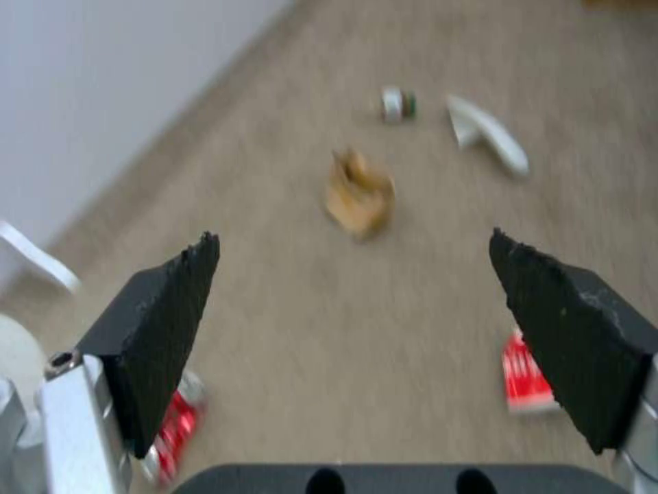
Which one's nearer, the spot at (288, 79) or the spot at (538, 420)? Comparing the spot at (288, 79) with the spot at (538, 420), the nearer to the camera is the spot at (538, 420).
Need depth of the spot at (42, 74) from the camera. From the lens, the spot at (42, 74) is about 72.0cm away.
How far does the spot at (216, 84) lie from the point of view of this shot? The picture puts the spot at (216, 84) at a depth of 115.6cm.
